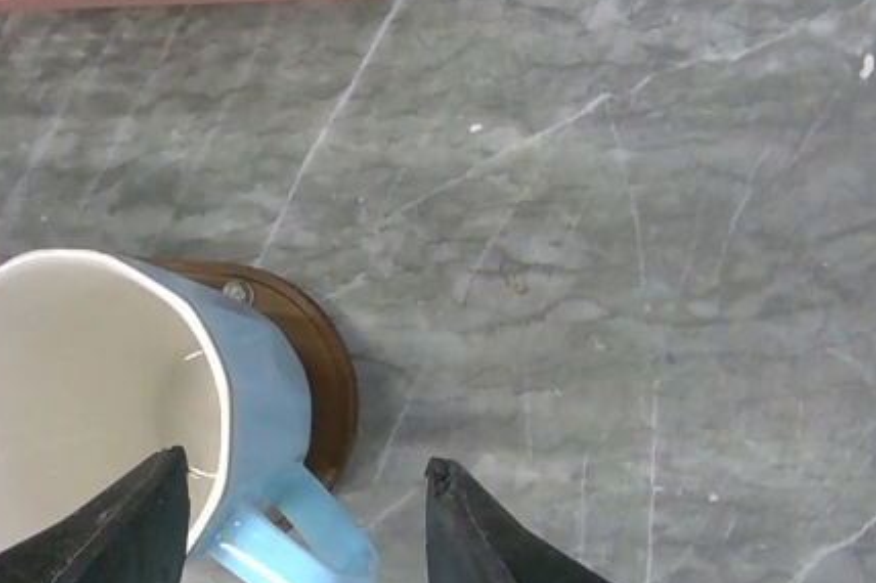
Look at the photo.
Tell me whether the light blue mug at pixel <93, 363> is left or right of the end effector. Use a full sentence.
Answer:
To bring the tool in line with the light blue mug at pixel <93, 363>, nudge it left.
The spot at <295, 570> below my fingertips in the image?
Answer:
Yes.
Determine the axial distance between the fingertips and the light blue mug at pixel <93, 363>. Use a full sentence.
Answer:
Looking down the gripper's axis, the fingertips are behind the light blue mug at pixel <93, 363> by 8.2 centimetres.
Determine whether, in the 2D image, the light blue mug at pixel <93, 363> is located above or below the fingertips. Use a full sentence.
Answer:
The light blue mug at pixel <93, 363> appears above the fingertips in the 2D image.
